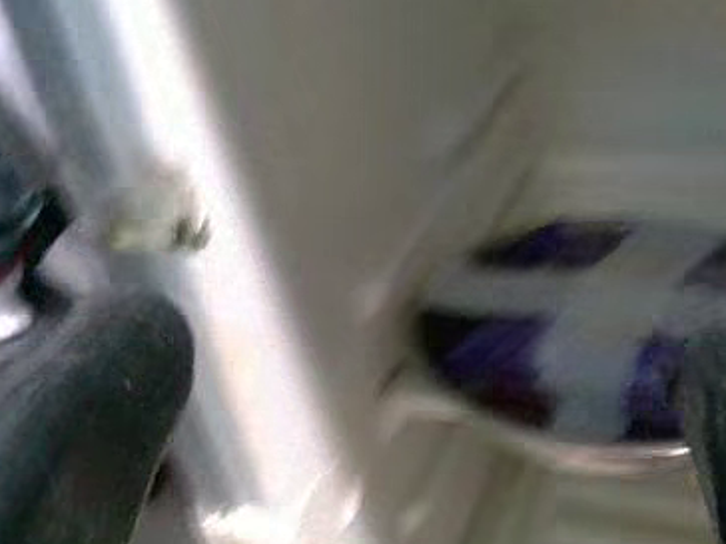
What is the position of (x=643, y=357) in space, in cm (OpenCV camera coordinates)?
(9.2, 2.8, 25.9)

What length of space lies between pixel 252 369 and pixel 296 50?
0.312 feet

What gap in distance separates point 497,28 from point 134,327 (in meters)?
0.351

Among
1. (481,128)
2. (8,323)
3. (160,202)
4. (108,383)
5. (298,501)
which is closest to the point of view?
(108,383)

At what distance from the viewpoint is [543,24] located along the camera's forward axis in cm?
45.2

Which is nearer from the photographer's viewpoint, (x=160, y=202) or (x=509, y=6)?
(x=160, y=202)

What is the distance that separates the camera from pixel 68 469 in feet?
0.221

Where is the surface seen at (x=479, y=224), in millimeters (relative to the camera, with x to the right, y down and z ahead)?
(58, -23, 397)

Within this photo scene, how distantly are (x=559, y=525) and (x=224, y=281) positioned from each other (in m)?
0.291

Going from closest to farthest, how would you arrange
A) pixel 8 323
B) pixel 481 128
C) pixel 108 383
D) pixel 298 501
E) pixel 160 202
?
pixel 108 383 → pixel 160 202 → pixel 298 501 → pixel 481 128 → pixel 8 323

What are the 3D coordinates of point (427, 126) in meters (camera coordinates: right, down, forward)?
(0.027, -0.060, 0.336)

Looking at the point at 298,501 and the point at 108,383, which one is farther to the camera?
the point at 298,501

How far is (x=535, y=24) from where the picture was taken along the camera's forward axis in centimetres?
45.1

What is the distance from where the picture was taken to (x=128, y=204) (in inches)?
7.49

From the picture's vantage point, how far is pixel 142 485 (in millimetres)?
88

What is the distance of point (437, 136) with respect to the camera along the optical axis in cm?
34.5

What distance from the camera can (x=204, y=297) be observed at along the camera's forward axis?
212 millimetres

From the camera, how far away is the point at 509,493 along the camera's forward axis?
1.486ft

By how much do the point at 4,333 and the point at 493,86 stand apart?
1.728 feet

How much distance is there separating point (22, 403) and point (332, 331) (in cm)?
20.8

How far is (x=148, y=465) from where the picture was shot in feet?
0.288

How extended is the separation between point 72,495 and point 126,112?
0.430 feet

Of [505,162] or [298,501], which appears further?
[505,162]
